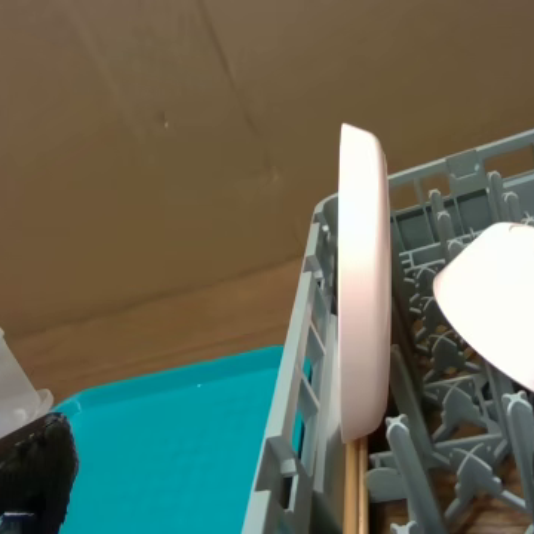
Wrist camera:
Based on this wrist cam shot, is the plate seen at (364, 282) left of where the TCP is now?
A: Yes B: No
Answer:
B: No
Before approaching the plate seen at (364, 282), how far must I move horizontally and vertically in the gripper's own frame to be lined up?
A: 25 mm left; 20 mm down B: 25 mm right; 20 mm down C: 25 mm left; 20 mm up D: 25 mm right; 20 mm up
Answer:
B: 25 mm right; 20 mm down
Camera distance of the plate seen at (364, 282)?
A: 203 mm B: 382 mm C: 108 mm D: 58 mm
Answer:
A: 203 mm
